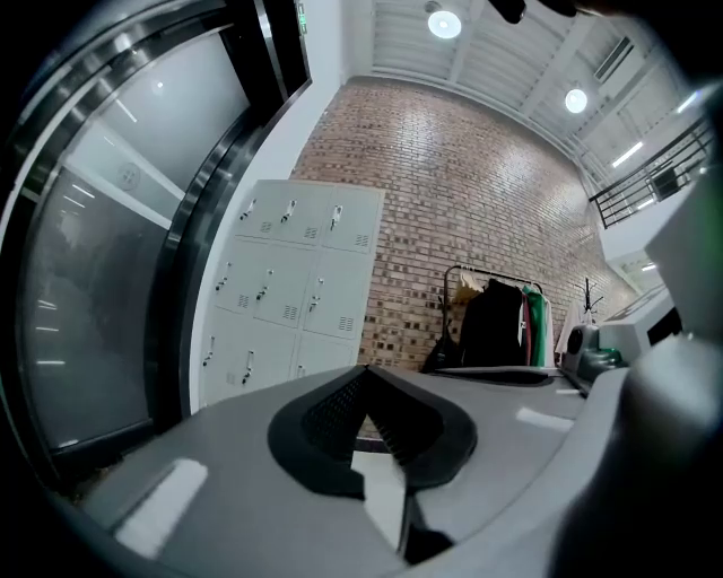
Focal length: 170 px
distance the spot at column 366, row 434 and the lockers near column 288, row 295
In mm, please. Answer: 1170 mm
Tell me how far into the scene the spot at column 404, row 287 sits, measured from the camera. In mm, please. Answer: 1285 mm
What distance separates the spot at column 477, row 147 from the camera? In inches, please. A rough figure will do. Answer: 66 in
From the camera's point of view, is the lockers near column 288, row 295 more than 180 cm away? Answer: no
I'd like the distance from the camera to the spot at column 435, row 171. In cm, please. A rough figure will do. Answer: 153 cm
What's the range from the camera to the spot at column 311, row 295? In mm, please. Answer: 836 mm
